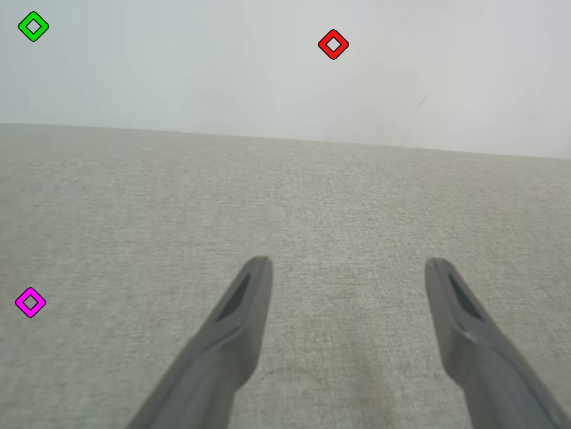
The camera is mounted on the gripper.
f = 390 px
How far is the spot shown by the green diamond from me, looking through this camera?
44.4 cm.
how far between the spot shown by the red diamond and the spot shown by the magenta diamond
42.3 cm.
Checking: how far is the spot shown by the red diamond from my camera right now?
46.8 cm.
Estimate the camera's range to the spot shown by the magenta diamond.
15.1 cm.
